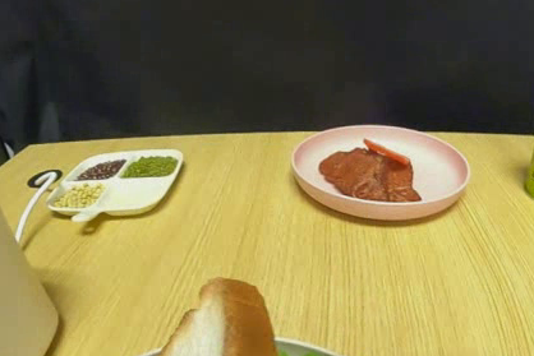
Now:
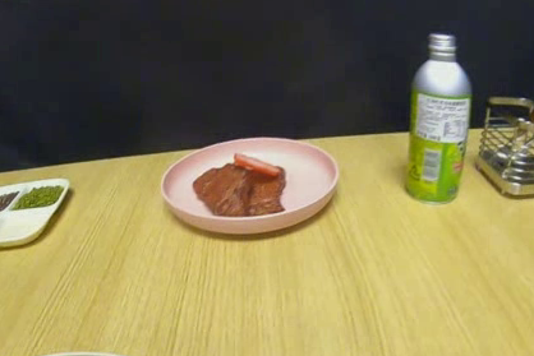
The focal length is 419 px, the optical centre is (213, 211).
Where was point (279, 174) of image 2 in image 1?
[408, 163]
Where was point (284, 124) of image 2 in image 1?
[393, 115]
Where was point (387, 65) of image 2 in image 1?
[496, 67]
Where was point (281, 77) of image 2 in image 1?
[397, 67]
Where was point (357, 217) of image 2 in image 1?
[485, 212]
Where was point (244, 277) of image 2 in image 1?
[389, 263]
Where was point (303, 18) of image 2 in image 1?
[422, 11]
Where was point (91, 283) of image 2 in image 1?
[224, 260]
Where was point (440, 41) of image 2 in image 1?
out of view
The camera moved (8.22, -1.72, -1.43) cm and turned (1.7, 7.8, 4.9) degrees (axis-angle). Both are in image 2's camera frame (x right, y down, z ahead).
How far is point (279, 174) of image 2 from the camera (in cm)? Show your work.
In image 1: (408, 163)
Lens distortion: too large to triangulate
Depth ≈ 51.5 cm
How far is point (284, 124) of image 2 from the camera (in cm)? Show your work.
In image 1: (393, 115)
Lens distortion: too large to triangulate
Depth ≈ 72.4 cm
